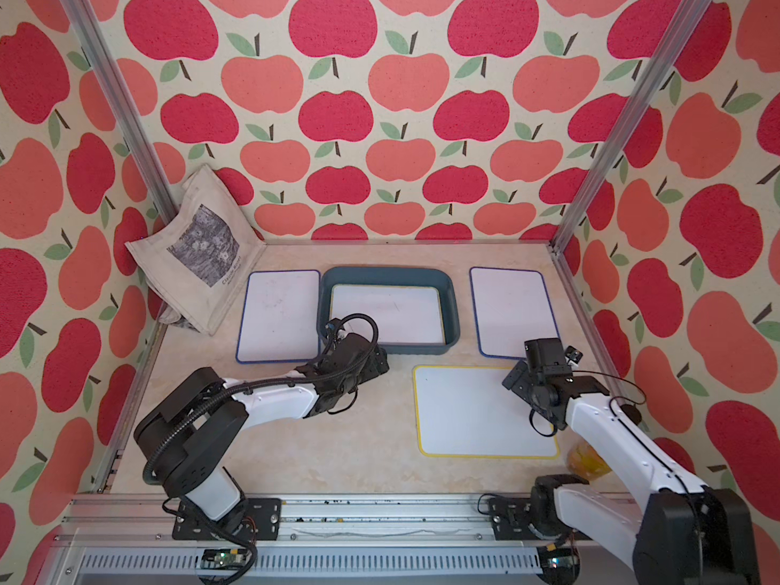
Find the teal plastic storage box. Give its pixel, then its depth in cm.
(402, 276), 106.8 cm
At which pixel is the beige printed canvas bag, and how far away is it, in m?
(195, 267), 1.041 m
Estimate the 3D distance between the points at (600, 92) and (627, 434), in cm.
79.3
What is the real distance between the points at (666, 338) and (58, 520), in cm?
128.3
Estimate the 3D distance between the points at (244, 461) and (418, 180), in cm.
83.4
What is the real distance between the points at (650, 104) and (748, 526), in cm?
86.5
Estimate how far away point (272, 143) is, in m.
1.02
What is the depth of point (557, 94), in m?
0.93
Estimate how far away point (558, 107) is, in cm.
95.3
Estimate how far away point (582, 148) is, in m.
1.03
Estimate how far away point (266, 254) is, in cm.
120.8
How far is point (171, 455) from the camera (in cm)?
43.1
